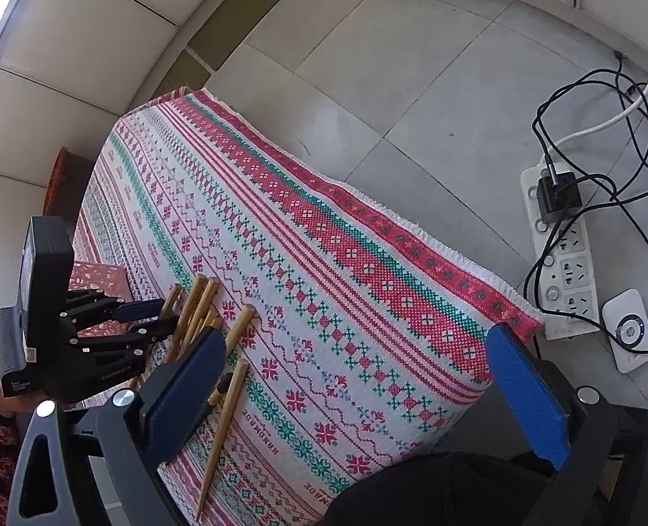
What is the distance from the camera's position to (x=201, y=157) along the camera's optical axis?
284mm

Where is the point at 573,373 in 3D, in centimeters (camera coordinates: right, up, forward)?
(30.0, -14.5, 29.4)

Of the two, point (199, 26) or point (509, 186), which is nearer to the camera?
point (509, 186)

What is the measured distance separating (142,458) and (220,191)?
0.764ft

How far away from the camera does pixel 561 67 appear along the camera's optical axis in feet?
1.04

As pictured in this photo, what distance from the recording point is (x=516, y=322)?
5.53 inches

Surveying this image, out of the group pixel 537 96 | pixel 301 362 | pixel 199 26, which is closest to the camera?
pixel 301 362

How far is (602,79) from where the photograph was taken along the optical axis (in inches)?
10.97

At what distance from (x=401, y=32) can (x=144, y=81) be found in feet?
3.29

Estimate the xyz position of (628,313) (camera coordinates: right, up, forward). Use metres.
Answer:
(0.354, -0.070, 0.252)

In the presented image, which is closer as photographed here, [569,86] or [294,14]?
[569,86]

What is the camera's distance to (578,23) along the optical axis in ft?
0.90

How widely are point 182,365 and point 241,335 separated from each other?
5.73 inches

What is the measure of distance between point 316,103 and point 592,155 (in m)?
0.48

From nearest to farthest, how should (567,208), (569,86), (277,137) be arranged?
(567,208)
(569,86)
(277,137)

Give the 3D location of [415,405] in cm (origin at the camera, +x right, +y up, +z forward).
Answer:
(4.7, -7.7, 15.5)

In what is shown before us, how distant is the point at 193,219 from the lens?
278mm

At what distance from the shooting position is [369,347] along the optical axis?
0.562 feet

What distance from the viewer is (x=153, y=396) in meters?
0.07

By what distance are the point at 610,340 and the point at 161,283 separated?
20.15 inches

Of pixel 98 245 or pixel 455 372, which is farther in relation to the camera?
pixel 98 245

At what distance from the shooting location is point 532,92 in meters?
0.35

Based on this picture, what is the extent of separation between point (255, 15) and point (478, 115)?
0.77 metres
